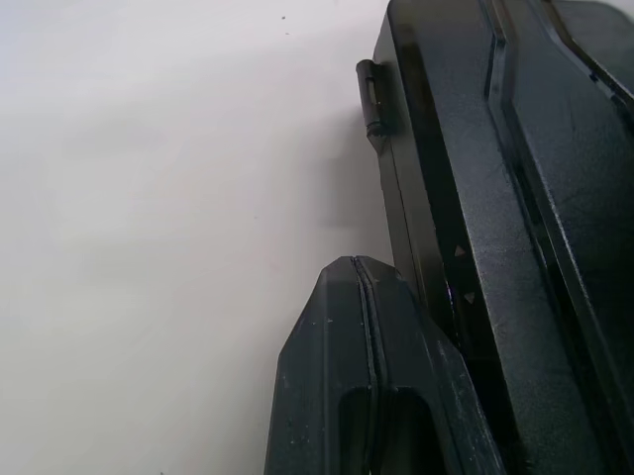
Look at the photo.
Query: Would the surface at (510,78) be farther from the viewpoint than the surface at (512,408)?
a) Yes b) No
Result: a
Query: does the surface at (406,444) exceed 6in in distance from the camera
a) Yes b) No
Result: b
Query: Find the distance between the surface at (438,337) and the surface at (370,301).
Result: 0.5in
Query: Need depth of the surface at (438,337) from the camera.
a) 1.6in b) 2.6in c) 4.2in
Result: b
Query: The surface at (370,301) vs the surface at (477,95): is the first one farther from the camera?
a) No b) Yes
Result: a
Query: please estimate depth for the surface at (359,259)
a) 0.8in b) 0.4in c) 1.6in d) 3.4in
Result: d
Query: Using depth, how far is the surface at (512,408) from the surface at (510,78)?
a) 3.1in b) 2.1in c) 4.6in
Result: a
